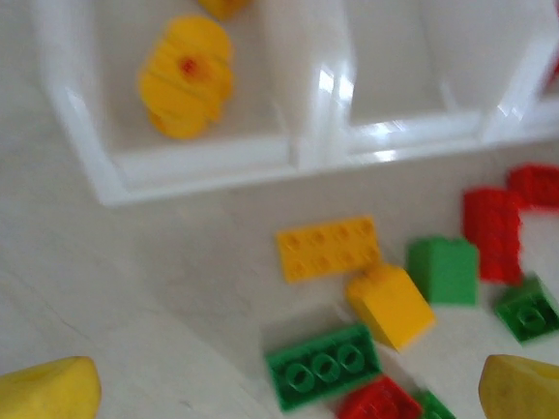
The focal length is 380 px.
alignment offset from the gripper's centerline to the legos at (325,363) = right 2.3 centimeters, down 9.4 centimeters
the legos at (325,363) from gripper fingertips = 13.9 centimeters
